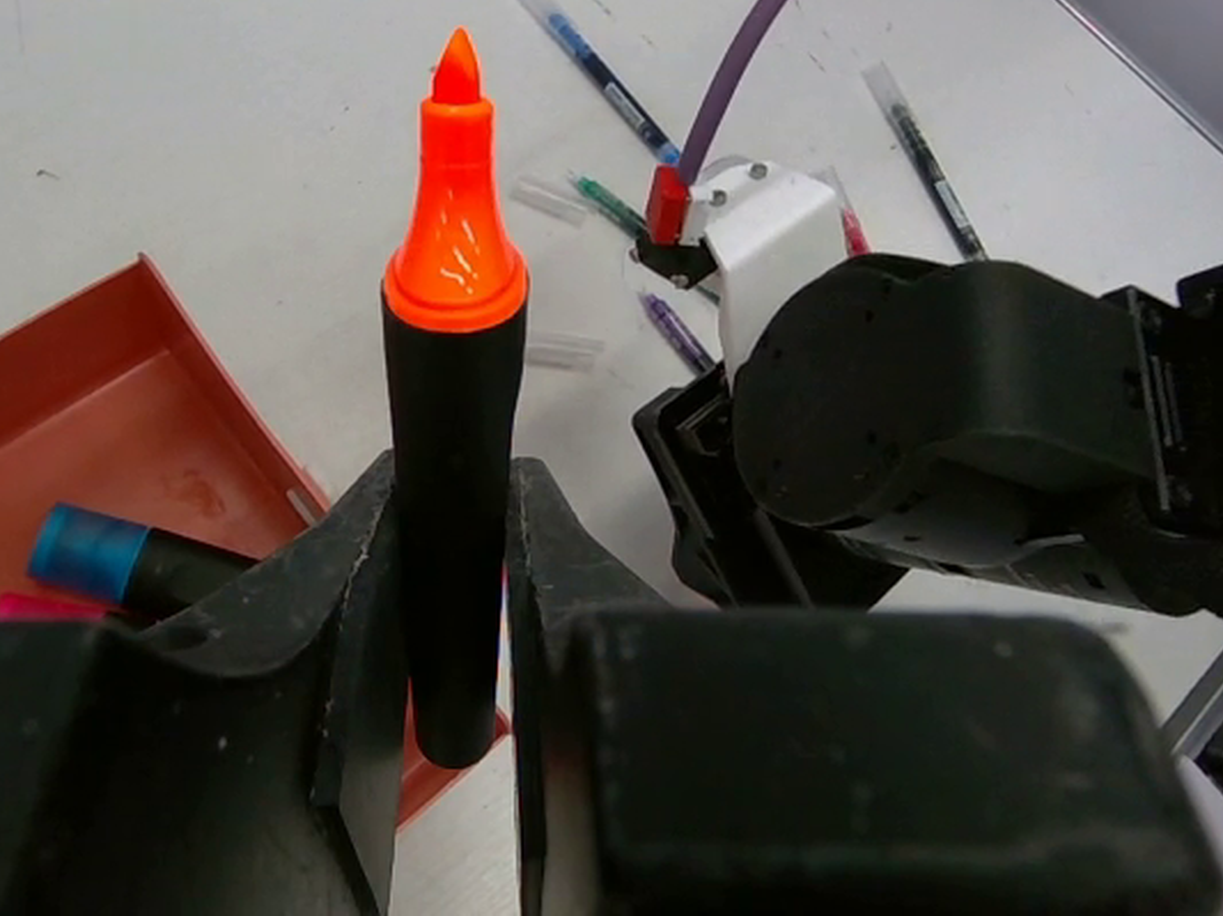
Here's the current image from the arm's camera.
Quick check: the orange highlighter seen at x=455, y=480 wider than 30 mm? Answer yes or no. no
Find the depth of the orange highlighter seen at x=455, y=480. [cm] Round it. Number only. 11
